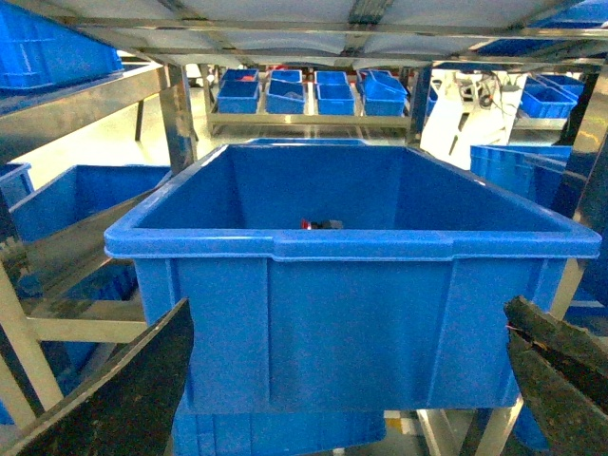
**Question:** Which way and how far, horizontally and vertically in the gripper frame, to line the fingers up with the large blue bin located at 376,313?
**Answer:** Move 38 mm to the right and 127 mm down.

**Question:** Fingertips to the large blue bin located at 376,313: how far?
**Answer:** I'd put it at 198 mm.

